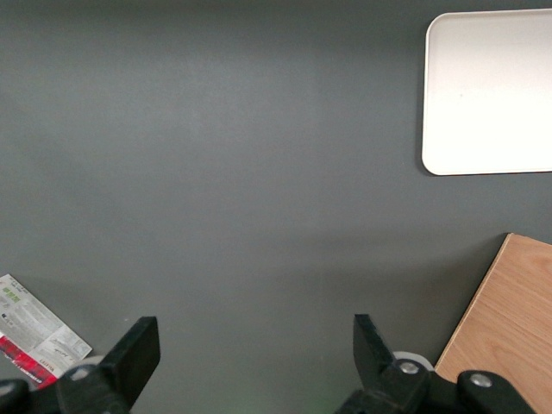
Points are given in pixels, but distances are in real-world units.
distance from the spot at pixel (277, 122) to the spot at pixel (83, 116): 33.8 cm.
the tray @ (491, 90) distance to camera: 57.0 cm.
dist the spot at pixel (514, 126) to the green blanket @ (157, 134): Not in the image.
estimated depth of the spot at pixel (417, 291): 63.9 cm.
